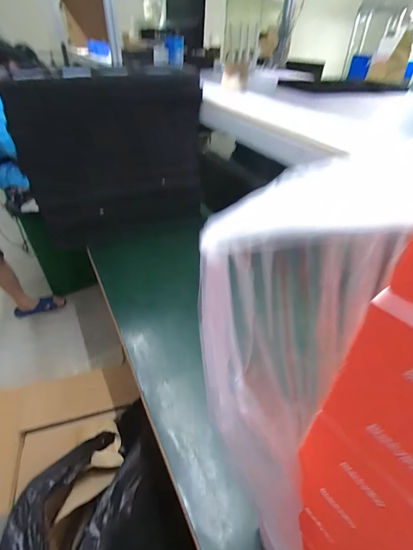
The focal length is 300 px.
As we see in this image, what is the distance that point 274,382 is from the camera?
0.242 m

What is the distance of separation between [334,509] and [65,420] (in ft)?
2.922

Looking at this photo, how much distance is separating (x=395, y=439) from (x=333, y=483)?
9.6cm

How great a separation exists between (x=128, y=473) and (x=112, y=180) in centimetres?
74.9

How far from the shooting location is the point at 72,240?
3.267ft

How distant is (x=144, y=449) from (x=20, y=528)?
0.292 m

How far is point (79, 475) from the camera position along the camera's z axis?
2.356 feet

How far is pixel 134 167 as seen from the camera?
0.888 meters

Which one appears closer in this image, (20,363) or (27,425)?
(27,425)

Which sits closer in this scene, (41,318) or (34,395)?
(34,395)

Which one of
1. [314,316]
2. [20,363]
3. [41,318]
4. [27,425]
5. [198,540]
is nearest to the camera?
[314,316]

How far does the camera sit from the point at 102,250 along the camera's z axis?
3.367 ft

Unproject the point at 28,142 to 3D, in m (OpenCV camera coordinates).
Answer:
(-0.441, -0.329, 0.744)

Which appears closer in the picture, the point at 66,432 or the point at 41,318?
the point at 66,432

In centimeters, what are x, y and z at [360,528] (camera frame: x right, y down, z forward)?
(11.8, 19.3, 22.6)

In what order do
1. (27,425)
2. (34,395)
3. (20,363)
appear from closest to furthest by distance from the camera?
(27,425), (34,395), (20,363)

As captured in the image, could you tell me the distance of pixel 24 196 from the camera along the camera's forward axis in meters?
1.697

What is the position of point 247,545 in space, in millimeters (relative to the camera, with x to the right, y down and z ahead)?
(59, 389, 433)

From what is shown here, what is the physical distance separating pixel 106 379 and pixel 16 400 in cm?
28.4

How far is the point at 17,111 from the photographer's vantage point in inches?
26.82

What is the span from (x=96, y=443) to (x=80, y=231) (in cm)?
61.3

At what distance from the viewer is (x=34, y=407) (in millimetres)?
957

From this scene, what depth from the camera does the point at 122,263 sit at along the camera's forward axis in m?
1.062
